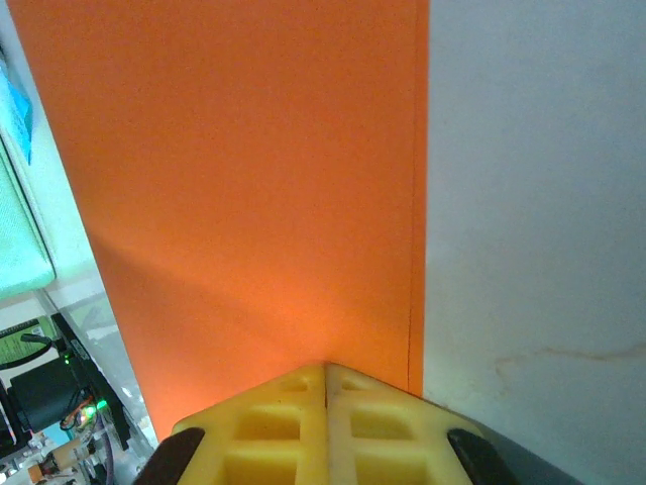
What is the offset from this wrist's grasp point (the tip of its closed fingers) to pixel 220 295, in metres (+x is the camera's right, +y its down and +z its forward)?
(-0.031, -0.018, 0.022)

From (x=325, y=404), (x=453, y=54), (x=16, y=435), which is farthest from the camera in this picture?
(x=16, y=435)

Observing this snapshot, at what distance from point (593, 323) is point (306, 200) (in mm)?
50

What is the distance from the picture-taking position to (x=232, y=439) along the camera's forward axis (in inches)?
2.48

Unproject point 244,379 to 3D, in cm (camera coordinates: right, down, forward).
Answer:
(-2.4, 4.3, 12.3)

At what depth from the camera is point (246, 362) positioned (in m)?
0.118

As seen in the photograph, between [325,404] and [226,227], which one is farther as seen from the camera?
[226,227]

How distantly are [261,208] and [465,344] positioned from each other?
50 mm

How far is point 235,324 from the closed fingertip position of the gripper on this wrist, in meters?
0.035

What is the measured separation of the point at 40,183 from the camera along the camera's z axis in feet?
0.942

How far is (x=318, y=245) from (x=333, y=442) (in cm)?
3.6

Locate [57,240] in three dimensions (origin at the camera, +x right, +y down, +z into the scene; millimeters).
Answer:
(-216, -1, 322)

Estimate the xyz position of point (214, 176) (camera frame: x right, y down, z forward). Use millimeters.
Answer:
(-26, -16, 97)

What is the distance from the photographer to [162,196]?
4.74 inches

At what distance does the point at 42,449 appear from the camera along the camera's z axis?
1.279 ft

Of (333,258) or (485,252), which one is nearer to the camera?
(485,252)

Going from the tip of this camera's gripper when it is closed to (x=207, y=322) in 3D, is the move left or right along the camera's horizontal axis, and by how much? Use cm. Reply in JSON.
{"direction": "left", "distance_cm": 3.8}

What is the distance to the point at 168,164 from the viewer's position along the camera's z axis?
0.111 meters

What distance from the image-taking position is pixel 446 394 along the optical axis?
0.228 feet

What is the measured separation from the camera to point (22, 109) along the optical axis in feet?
0.766

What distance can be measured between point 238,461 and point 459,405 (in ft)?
0.124

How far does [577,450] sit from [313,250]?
5.3cm

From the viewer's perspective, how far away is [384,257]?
6.9 centimetres

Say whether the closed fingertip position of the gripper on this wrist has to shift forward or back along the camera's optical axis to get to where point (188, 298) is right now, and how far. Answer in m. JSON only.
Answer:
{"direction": "forward", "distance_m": 0.039}

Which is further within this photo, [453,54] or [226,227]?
[226,227]

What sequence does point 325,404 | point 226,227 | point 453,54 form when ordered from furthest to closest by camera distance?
point 226,227 → point 325,404 → point 453,54

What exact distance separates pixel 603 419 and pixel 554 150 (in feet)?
0.117
